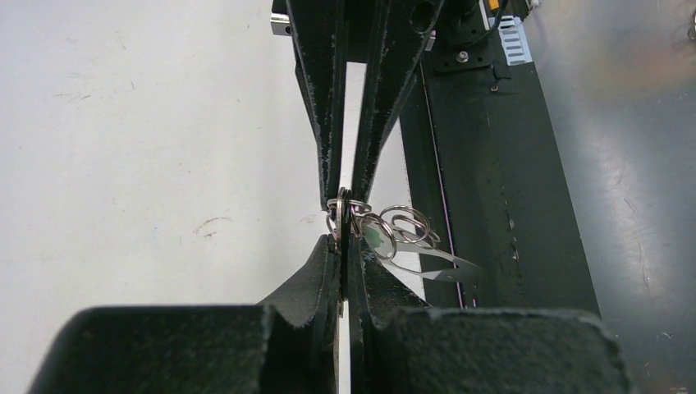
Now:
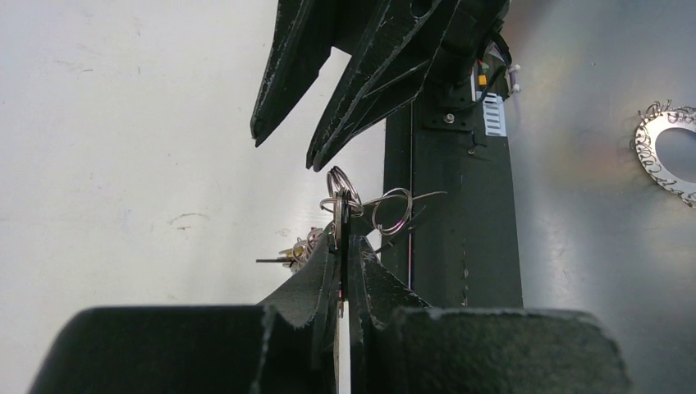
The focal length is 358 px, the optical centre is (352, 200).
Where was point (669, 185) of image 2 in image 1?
out of view
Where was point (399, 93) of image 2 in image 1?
moved
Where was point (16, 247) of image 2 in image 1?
[64, 283]
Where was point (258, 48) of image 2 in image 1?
[244, 30]
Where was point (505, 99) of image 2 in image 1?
[524, 19]
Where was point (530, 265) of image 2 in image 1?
[584, 201]
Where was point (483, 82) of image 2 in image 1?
[494, 5]
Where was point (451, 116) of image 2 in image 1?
[464, 54]
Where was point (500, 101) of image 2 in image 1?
[518, 22]
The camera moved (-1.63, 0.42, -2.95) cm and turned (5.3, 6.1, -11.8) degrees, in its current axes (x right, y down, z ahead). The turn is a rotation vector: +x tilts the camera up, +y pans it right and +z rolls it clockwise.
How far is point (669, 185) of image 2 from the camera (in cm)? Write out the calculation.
Same point in image 1: out of view, so can't triangulate
Depth ≈ 45.7 cm
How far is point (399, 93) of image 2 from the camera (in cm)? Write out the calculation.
Same point in image 1: it moved, so can't triangulate
Depth ≈ 18.1 cm
